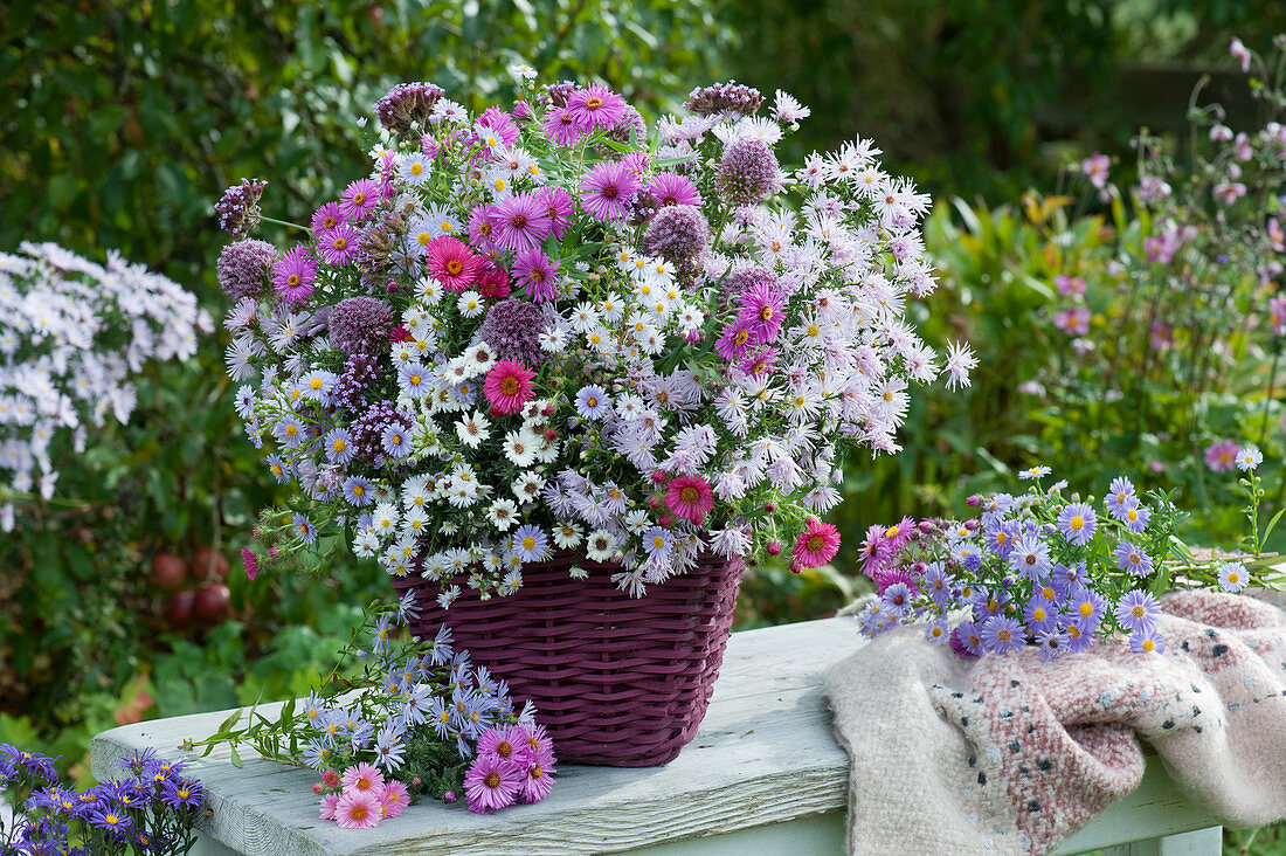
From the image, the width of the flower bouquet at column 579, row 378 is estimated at 0.5 m.
